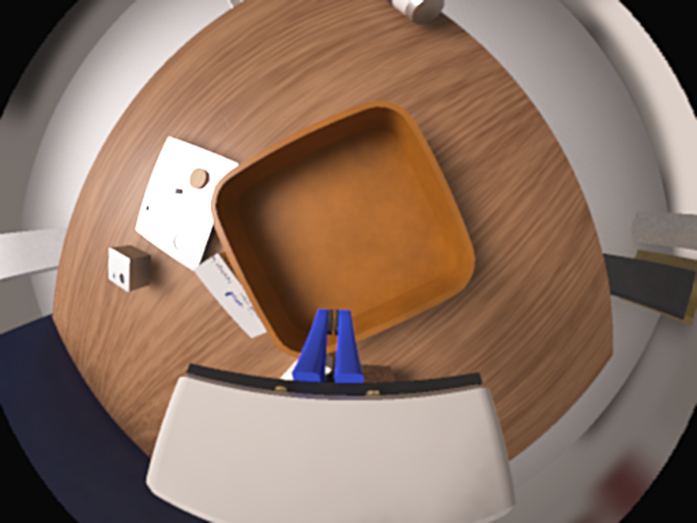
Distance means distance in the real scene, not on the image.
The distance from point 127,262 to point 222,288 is 16.6 cm.
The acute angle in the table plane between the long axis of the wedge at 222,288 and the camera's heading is 28°.
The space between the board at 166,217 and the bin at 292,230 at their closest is 0.9 cm.
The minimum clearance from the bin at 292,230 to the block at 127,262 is 16.8 cm.
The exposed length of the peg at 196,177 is 1.0 cm.
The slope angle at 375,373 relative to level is 90°.
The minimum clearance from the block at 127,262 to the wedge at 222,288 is 12.4 cm.
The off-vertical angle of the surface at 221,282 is 69°.
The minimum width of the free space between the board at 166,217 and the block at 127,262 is 2.8 cm.
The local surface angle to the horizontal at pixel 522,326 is 0°.
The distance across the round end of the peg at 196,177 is 2.8 cm.
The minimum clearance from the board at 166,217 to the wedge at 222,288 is 1.1 cm.
